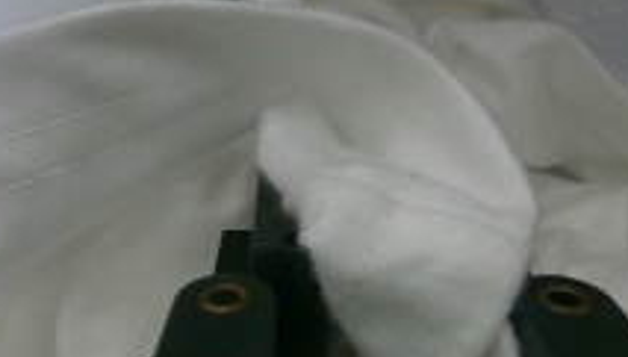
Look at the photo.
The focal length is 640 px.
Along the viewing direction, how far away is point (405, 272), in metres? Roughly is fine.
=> Close to 0.08 m.
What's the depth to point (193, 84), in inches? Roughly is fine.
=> Somewhere near 4 in.
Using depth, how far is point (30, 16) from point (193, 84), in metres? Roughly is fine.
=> 0.23 m or so.
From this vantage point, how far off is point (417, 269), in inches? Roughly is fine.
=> I'd estimate 3 in.
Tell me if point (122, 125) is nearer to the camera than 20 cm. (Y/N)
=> Y
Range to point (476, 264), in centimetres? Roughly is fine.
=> Looks like 8 cm.
